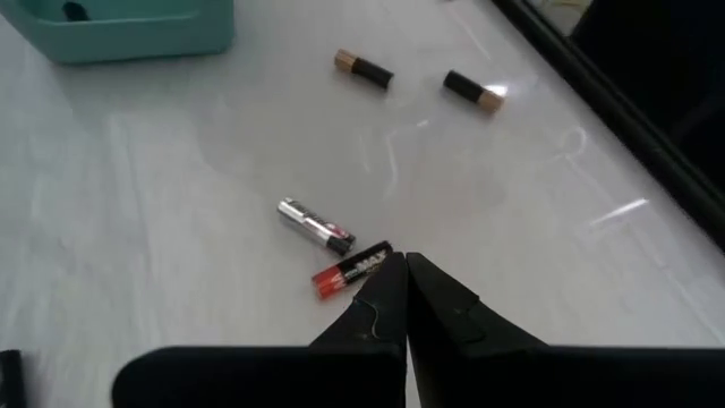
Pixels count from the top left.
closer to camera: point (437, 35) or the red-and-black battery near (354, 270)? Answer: The red-and-black battery near (354, 270).
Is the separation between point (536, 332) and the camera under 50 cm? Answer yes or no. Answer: Yes.
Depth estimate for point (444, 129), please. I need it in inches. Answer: Approx. 11.0 in.
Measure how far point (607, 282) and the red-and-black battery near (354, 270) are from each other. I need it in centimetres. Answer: Approx. 16.4 cm.
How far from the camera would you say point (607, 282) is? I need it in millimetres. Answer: Approx. 233 mm.
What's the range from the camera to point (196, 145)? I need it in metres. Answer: Approx. 0.245 m.
